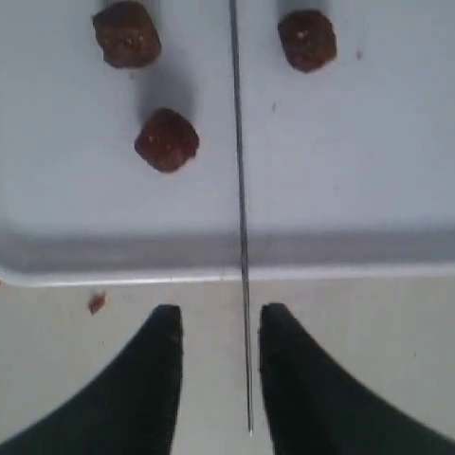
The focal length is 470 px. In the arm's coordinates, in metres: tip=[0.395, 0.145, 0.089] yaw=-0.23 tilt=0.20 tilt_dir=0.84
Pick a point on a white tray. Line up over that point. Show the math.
White tray: at (373, 179)
Spot straight below the gripper: (196, 239)
Gap right in the image ≈ 0.088 m
Gap up in the image ≈ 0.029 m
Image right, in the arm's axes = (cos(yaw), sin(yaw)) = (cos(-0.23), sin(-0.23)) = (0.974, -0.228)
Image up, in the arm's axes = (-sin(yaw), cos(yaw)) = (0.228, 0.974)
Move = gap right * image right + gap up * image up = 0.088 * (0.974, -0.228) + 0.029 * (0.228, 0.974) = (0.092, 0.008) m
Goal = tip + move = (0.395, 0.145) + (0.092, 0.008) = (0.487, 0.153) m
Length of the move = sqrt(0.092^2 + 0.008^2) = 0.092 m
Lined up before moving (within 0.02 m)? 0.092 >= 0.02, so no
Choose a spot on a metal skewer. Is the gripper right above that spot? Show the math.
Metal skewer: at (234, 47)
Spot straight below the gripper: (196, 239)
Gap right in the image ≈ 0.017 m
Gap up in the image ≈ 0.088 m
Image right, in the arm's axes = (cos(yaw), sin(yaw)) = (cos(-0.23), sin(-0.23)) = (0.974, -0.228)
Image up, in the arm's axes = (-sin(yaw), cos(yaw)) = (0.228, 0.974)
Move = gap right * image right + gap up * image up = 0.017 * (0.974, -0.228) + 0.088 * (0.228, 0.974) = (0.037, 0.082) m
Goal = tip + move = (0.395, 0.145) + (0.037, 0.082) = (0.432, 0.227) m
Length of the move = sqrt(0.037^2 + 0.082^2) = 0.090 m
Lined up (within 0.02 m)? 0.090 >= 0.02, so no
